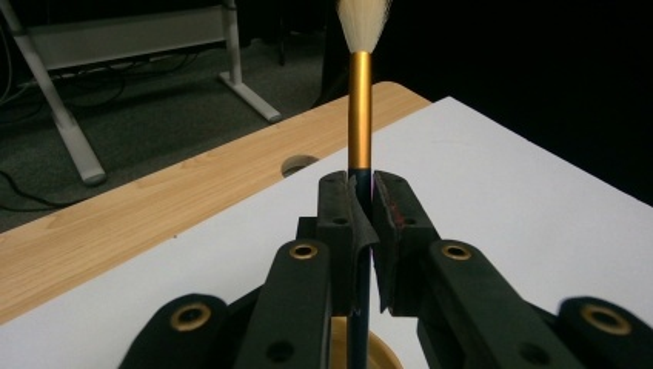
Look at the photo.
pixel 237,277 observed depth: 9.6 in
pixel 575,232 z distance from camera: 12.2 in
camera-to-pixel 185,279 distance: 9.4 in
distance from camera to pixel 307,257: 2.8 in
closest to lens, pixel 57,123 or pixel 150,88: Pixel 57,123
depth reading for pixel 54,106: 48.7 in
